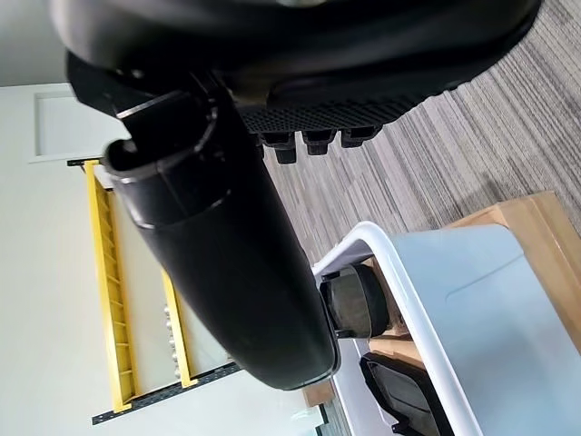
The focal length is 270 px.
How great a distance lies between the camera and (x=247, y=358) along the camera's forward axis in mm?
83

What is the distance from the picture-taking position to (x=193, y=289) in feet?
0.219

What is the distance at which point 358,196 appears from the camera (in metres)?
1.134

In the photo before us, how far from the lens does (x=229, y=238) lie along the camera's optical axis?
60mm

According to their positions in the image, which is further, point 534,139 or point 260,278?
point 534,139

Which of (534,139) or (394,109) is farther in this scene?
(534,139)

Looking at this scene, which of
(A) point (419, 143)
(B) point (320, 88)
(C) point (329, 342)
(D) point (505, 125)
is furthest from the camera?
(A) point (419, 143)

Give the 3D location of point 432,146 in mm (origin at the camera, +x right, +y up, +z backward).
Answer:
(401, 218, -765)

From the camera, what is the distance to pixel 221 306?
0.069 m

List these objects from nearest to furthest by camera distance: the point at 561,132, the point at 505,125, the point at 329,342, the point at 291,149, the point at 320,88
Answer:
1. the point at 320,88
2. the point at 329,342
3. the point at 291,149
4. the point at 561,132
5. the point at 505,125

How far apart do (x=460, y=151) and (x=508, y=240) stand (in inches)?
10.21

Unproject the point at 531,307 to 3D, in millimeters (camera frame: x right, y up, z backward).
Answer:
(446, -152, -498)

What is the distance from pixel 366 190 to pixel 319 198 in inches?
16.28

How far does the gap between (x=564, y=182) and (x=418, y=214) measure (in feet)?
1.207

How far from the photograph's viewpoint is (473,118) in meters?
0.646

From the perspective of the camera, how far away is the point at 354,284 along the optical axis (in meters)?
0.502

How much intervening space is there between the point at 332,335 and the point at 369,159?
1006 mm

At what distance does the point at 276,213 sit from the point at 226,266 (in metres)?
0.017

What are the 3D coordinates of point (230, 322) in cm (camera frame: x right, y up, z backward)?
(-1.6, -2.6, -7.3)

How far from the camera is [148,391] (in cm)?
193.1

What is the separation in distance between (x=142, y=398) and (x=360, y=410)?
5.833ft

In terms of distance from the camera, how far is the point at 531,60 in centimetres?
51.9

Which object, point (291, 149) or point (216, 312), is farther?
point (291, 149)
